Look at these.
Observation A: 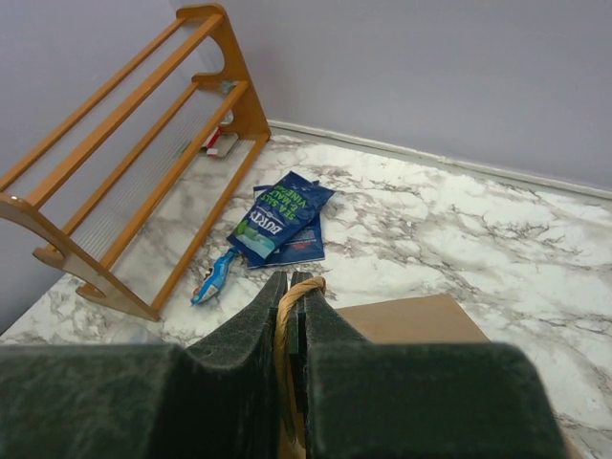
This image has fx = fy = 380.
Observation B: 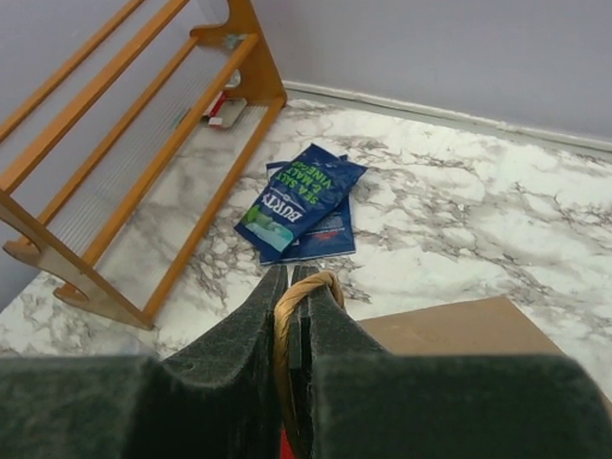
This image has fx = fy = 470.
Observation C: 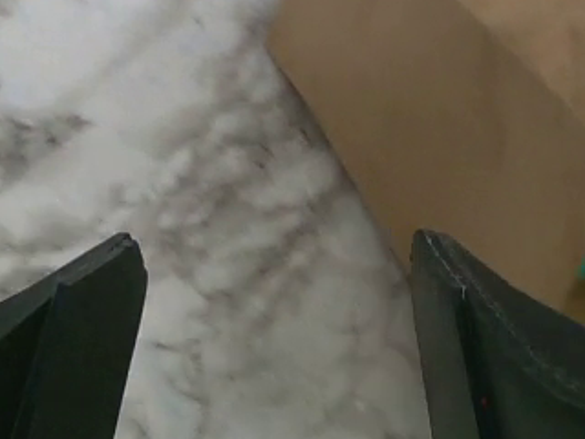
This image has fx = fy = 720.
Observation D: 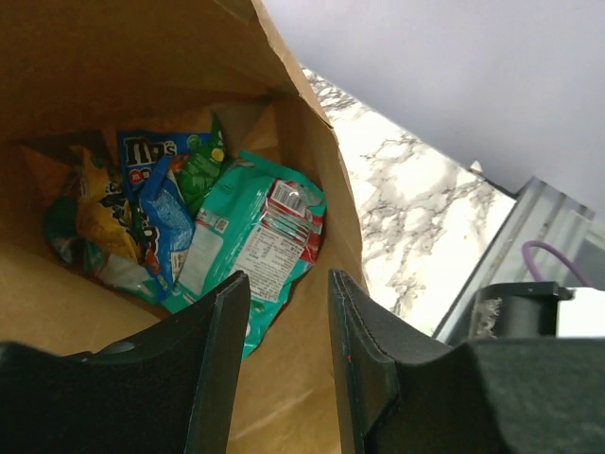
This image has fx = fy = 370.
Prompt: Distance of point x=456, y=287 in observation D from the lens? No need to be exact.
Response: approx. 43 centimetres

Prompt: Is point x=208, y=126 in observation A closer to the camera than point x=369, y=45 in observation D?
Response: nope

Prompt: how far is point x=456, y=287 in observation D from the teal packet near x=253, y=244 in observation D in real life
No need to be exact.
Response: approx. 25 centimetres

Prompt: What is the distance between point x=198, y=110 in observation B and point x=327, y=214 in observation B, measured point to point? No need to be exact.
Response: approx. 25 centimetres

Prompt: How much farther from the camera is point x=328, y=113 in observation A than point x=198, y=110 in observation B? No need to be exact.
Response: 12 centimetres

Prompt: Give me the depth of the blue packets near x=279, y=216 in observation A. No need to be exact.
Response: approx. 67 centimetres

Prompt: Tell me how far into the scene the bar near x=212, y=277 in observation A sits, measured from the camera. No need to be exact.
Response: approx. 62 centimetres

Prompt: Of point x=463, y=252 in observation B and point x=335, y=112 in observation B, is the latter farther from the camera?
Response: yep

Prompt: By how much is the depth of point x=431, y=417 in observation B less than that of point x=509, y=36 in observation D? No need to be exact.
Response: 39 centimetres

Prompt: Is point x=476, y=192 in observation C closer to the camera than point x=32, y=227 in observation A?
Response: yep

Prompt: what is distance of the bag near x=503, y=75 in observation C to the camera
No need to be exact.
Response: approx. 25 centimetres

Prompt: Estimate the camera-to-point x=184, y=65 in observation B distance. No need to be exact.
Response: approx. 80 centimetres

